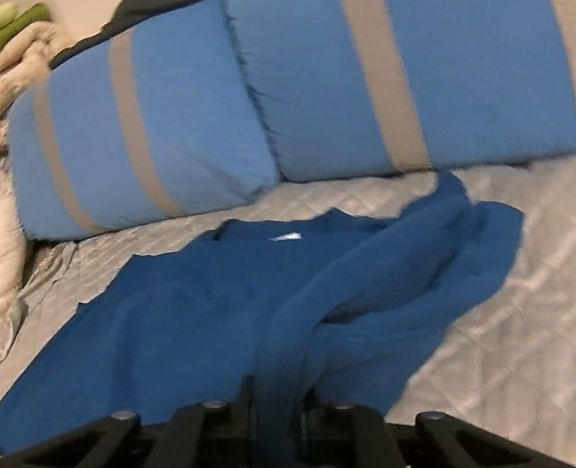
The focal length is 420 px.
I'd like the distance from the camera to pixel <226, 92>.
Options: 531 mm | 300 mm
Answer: 531 mm
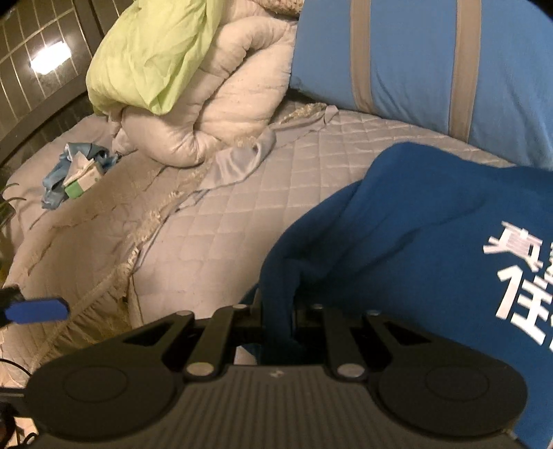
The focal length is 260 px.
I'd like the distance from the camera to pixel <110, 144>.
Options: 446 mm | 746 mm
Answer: 746 mm
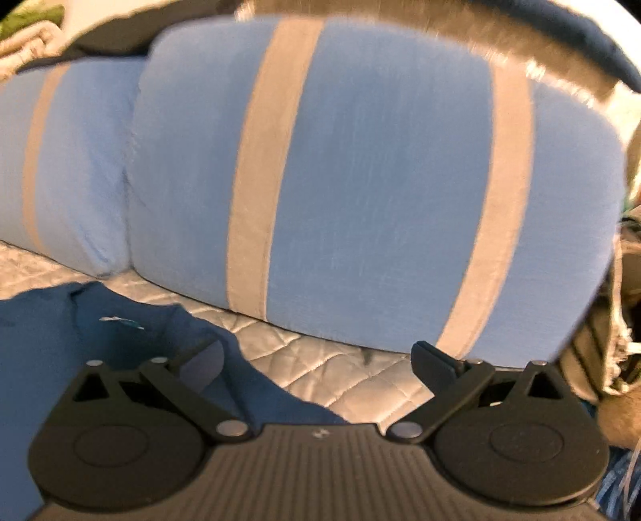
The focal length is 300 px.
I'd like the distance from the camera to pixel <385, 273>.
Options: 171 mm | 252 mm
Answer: 252 mm
